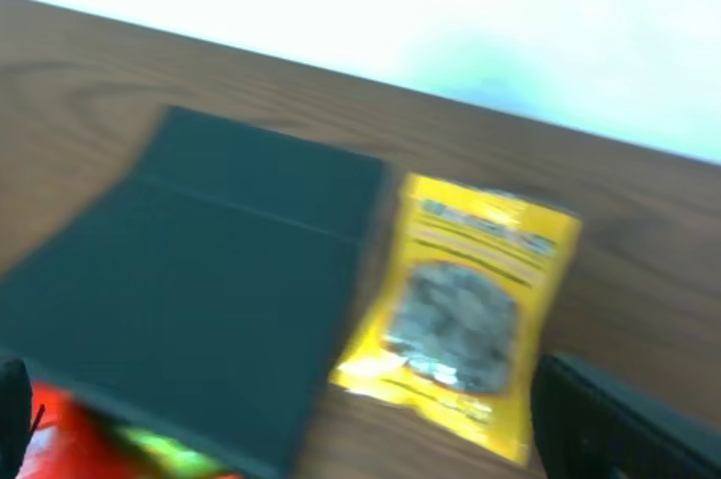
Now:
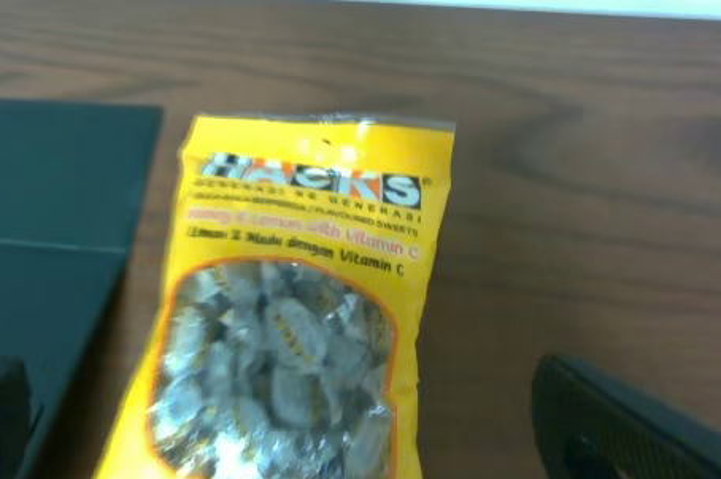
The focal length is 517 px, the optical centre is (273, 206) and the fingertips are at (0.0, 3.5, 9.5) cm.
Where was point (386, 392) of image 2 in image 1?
[515, 354]
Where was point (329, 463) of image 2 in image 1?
[476, 379]
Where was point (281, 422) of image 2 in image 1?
[453, 351]
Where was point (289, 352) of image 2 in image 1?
[463, 317]
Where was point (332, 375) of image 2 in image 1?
[487, 335]
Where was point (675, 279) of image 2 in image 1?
[707, 339]
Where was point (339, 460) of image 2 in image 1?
[482, 379]
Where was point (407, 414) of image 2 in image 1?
[526, 368]
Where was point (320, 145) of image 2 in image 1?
[494, 209]
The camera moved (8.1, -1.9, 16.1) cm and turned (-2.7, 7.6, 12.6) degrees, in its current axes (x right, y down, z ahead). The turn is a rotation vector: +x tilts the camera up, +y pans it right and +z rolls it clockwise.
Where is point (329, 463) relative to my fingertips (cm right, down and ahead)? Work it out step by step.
In image 1: (476, 379)
Lens distortion: small
Without the rotation = (476, 379) rotated by (2.7, -7.6, -12.6) degrees = (427, 307)
Shift in y = 307 − 463 = -156 px
Pixels from centre = 307 − 206 = 101 px
Depth = (focal length × move down − pixels from centre × move ahead) ÷ shift = (517 × (-1.9) − 101 × 16.1) ÷ (-156) = (-982.3 − 1626.1) ÷ (-156) = -2608.4 ÷ (-156) = 16.7 cm
Right of the camera = (x − centre x) × depth ÷ focal length = (329 − 273) × 16.7 ÷ 517 = 1.8 cm
Down from the camera = (y − centre y) × depth ÷ focal length = (463 − 206) × 16.7 ÷ 517 = 8.3 cm
Offset = (right, down, depth) − fingertips = (1.8, 8.3, 16.7) − (0.0, 3.5, 9.5) = (1.8, 4.8, 7.2) cm
Between the fingers? no
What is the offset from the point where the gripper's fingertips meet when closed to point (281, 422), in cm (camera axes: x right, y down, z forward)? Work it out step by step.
In image 1: (453, 351)
Lens distortion: small
Without the rotation = (453, 351) rotated by (2.7, -7.6, -12.6) degrees = (401, 287)
Shift in y = 287 − 422 = -135 px
Pixels from centre = 287 − 206 = 81 px
Depth = (focal length × move down − pixels from centre × move ahead) ÷ shift = (517 × (-1.9) − 81 × 16.1) ÷ (-135) = (-982.3 − 1304.1) ÷ (-135) = -2286.4 ÷ (-135) = 16.9 cm
Right of the camera = (x − centre x) × depth ÷ focal length = (281 − 273) × 16.9 ÷ 517 = 0.3 cm
Down from the camera = (y − centre y) × depth ÷ focal length = (422 − 206) × 16.9 ÷ 517 = 7.1 cm
Offset = (right, down, depth) − fingertips = (0.3, 7.1, 16.9) − (0.0, 3.5, 9.5) = (0.3, 3.6, 7.4) cm
Between the fingers? no
